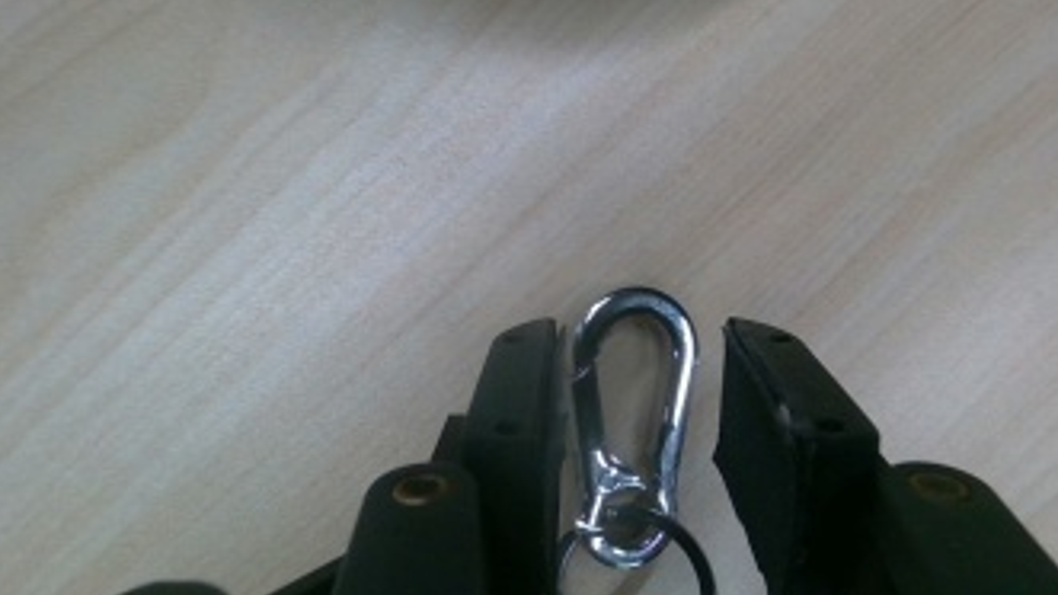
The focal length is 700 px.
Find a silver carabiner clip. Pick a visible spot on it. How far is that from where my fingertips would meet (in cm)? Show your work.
Where the fingertips would meet: pixel (634, 379), depth ≈ 11.4 cm
Silver carabiner clip: pixel (615, 484), depth ≈ 10.2 cm
Ahead = object depth − fingertip depth = 10.2 − 11.4 = -1.2 cm
Right of the fingertips ≈ -0.4 cm
Down from the fingertips ≈ 1.5 cm
Straight-line distance = √(ahead² + right² + down²) = √((-1.2)² + (-0.4)² + 1.5²) = 2.0 cm
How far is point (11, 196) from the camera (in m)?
0.110
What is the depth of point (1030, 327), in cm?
13.5
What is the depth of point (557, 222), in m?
0.122
